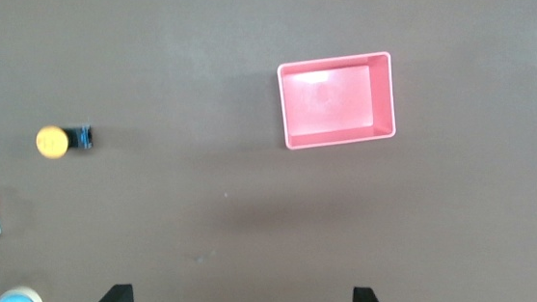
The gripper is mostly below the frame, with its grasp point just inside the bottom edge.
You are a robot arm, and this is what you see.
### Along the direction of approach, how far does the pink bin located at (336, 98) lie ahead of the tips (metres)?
~0.389 metres

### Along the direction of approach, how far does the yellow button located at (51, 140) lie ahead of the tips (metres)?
~0.317 metres

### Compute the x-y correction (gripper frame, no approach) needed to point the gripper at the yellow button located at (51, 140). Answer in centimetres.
left: 26.6 centimetres; up: 5.0 centimetres

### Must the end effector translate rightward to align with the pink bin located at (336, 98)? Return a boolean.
true

